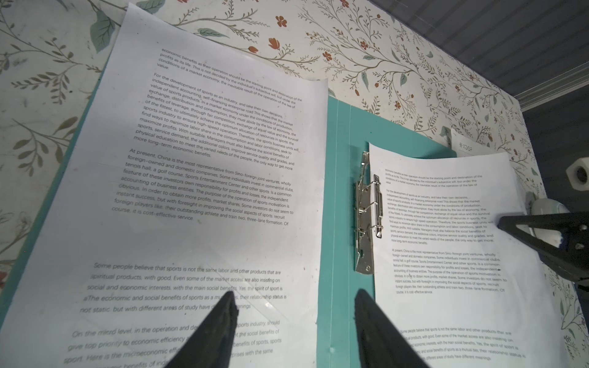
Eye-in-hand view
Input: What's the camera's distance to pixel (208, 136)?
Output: about 0.195 m
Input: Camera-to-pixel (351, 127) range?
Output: about 0.278 m
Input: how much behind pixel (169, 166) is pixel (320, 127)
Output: about 0.079 m
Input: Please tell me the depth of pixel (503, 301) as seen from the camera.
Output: about 0.264 m
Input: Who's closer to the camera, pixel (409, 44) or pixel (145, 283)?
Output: pixel (145, 283)
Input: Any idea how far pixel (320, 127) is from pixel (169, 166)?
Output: about 0.167 m
